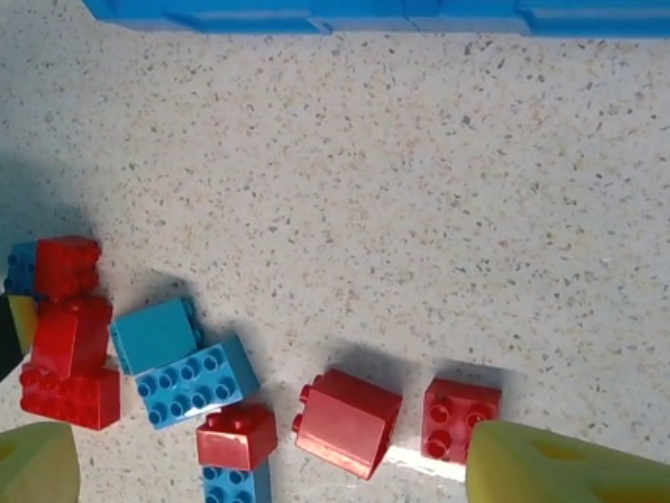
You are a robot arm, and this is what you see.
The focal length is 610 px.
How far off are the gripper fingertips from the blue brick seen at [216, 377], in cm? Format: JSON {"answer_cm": 23.6}
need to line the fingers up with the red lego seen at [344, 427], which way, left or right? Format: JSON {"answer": "right"}
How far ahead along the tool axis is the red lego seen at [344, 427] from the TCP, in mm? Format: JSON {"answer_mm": 142}
